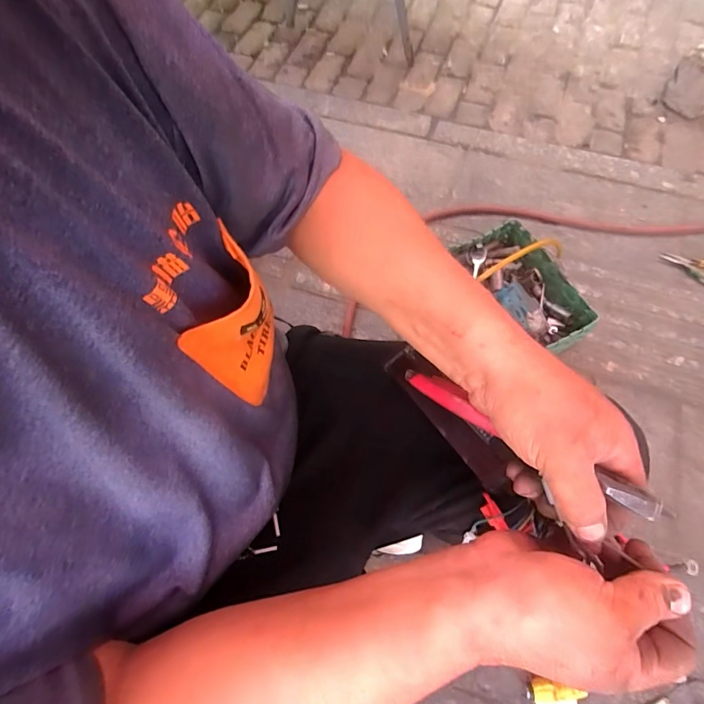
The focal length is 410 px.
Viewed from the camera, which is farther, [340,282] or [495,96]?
[495,96]

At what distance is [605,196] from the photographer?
3.455ft

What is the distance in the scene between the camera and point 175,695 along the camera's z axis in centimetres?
25.4

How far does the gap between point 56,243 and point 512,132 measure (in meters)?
1.363

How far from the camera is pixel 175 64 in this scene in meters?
0.203

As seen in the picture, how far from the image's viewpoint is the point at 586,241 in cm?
98.8

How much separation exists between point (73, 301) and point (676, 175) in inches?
58.05

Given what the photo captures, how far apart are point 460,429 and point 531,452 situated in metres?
0.120

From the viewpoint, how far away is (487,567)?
243 millimetres

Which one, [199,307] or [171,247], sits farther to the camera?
[199,307]

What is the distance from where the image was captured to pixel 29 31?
0.161m

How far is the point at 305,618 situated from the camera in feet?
0.886

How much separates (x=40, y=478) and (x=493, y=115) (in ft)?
4.676

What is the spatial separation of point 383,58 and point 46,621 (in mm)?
1633

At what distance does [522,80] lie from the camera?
4.187 ft

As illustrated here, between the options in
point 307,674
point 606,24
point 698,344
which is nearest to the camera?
point 307,674

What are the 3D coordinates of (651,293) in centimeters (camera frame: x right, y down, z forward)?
(72.3, -14.3, 91.2)

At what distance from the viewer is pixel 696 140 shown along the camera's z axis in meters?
1.125

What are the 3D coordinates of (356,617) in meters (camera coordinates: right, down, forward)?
(0.006, 0.157, 0.255)

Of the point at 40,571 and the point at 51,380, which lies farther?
the point at 40,571

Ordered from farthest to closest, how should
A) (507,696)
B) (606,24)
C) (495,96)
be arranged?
(606,24) > (495,96) > (507,696)

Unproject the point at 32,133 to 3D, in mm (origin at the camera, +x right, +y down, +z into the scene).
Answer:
(-121, -85, 168)

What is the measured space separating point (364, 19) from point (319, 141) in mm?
1497
